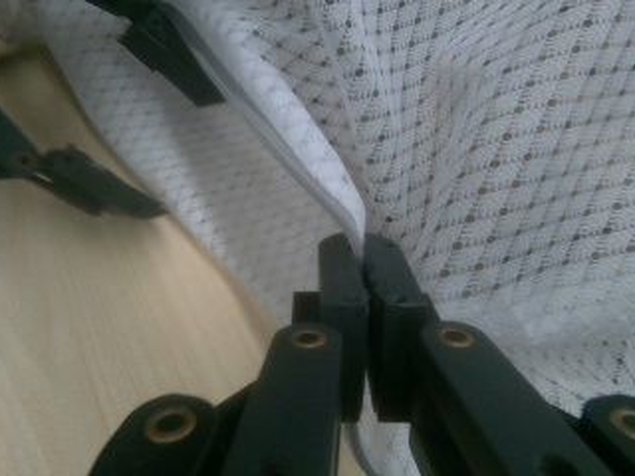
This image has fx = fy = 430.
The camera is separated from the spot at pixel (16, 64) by 19.4 cm.
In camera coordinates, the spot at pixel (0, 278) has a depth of 15.9 cm.
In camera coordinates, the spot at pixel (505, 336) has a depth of 15.4 cm.
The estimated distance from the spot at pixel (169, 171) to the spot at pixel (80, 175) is 3.8 cm.
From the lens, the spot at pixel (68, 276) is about 16.1 cm away.
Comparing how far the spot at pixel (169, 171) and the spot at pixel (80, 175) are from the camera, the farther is the spot at pixel (169, 171).
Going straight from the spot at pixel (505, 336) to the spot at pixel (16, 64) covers 23.8 cm.
